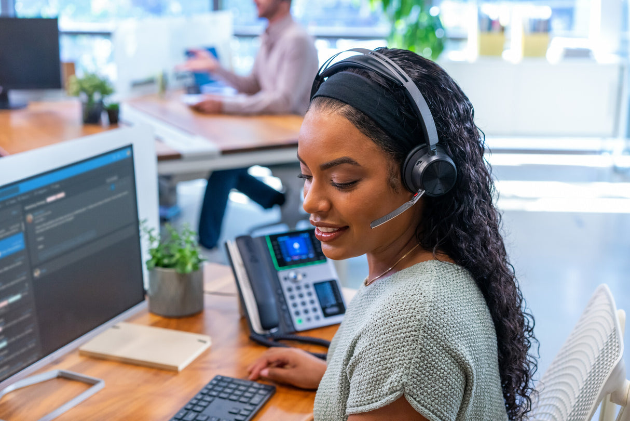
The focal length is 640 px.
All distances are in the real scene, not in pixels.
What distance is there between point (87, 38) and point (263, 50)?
3117 mm

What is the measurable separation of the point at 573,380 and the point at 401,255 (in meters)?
0.35

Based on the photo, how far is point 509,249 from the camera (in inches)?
47.3

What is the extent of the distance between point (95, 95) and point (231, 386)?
2.28 m

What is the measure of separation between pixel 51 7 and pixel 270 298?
567 centimetres

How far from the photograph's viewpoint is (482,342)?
0.86 metres

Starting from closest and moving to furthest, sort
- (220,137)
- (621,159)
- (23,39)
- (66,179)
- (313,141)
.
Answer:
(313,141)
(66,179)
(220,137)
(23,39)
(621,159)

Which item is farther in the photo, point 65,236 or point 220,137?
point 220,137

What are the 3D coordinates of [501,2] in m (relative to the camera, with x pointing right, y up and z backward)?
(1.79, 2.00, -6.14)

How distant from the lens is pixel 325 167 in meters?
0.89

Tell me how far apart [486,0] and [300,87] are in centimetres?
358

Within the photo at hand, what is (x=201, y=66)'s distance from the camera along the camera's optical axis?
353 centimetres

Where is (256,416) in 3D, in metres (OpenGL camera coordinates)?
(-0.10, -0.34, -1.07)

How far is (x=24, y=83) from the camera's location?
3475 mm

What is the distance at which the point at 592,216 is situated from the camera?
4.25m

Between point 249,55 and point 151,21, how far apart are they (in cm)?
304

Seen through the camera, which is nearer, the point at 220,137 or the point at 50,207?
the point at 50,207

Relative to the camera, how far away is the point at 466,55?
5.96 metres

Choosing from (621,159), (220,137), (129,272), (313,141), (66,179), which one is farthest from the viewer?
(621,159)

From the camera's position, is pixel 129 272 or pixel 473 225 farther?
pixel 129 272

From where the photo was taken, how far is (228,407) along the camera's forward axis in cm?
107

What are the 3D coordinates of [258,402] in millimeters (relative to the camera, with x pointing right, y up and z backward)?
(-96, -328, -1094)

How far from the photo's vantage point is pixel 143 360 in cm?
121
